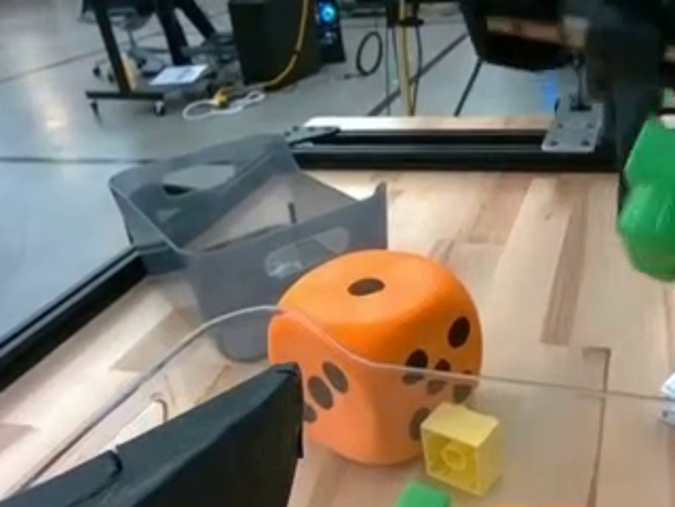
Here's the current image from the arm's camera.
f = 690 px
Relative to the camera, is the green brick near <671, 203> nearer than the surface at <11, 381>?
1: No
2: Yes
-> 2
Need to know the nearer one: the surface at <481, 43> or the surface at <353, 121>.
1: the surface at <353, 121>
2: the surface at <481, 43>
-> 2
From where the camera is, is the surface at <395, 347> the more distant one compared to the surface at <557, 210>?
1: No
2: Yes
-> 1
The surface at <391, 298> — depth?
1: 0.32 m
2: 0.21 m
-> 1
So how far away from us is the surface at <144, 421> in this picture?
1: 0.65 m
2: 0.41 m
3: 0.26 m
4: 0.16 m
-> 2
